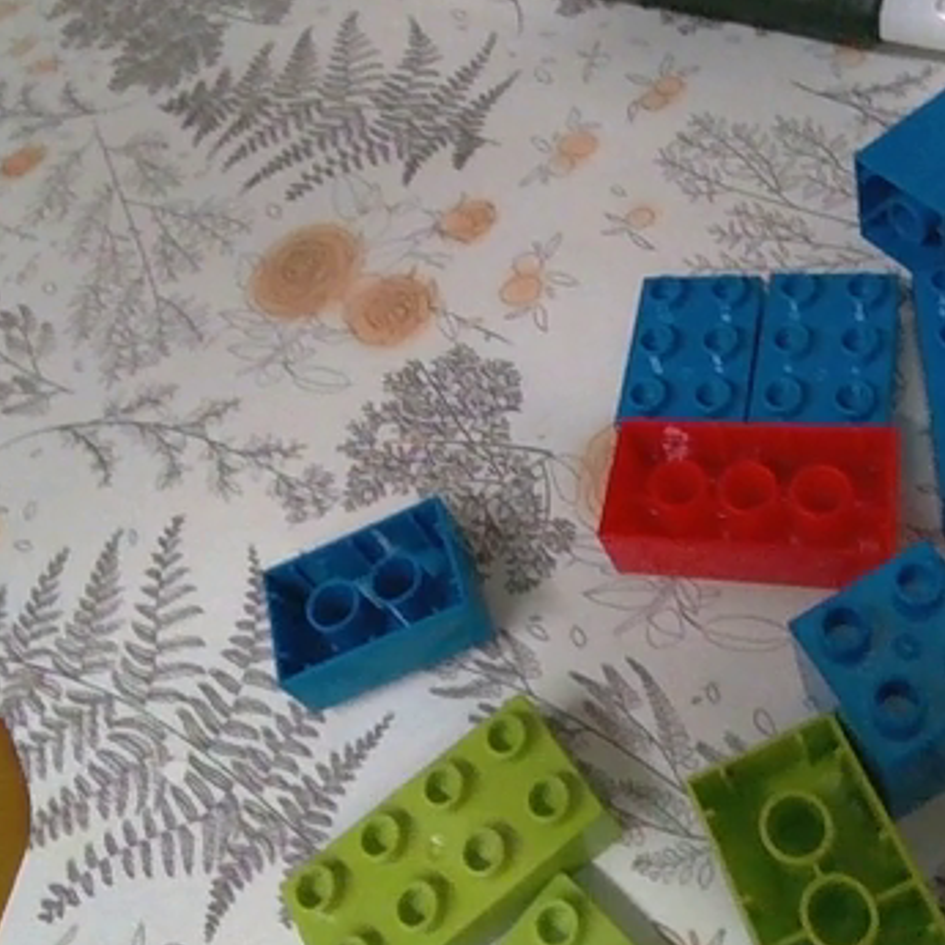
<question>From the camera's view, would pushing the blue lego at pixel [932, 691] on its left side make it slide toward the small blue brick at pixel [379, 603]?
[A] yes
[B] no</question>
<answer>B</answer>
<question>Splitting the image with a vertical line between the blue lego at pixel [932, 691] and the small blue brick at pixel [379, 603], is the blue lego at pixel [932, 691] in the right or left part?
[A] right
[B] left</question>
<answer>A</answer>
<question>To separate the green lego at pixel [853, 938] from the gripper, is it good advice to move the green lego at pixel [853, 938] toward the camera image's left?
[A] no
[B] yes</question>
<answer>A</answer>
